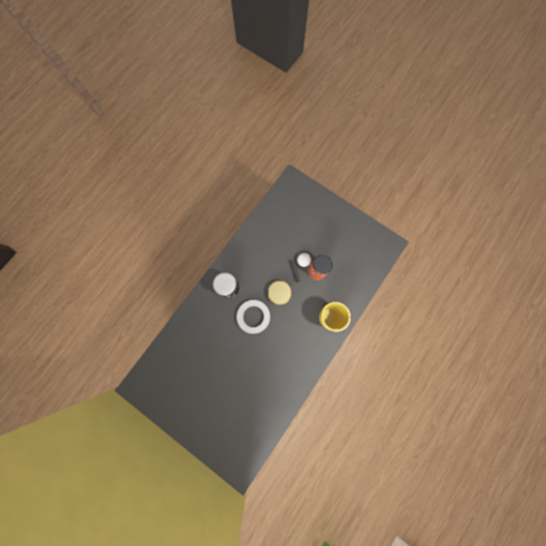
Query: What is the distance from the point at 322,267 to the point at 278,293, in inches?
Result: 7 in
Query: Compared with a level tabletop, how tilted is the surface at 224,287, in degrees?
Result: 0°
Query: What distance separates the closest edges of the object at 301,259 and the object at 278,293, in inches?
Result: 3 in
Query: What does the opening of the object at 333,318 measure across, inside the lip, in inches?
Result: 3 in
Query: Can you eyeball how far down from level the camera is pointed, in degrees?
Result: 80°
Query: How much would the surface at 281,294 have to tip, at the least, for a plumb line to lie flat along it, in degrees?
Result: 90°
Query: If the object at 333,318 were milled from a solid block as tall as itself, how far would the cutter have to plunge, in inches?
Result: 5 in
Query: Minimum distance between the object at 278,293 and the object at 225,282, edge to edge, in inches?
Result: 4 in
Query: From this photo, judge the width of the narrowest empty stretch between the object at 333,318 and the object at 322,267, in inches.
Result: 4 in
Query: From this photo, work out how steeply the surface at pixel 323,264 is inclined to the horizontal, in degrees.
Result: 0°
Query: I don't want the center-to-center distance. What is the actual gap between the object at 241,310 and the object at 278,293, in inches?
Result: 1 in
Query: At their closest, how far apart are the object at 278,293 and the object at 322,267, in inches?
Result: 3 in
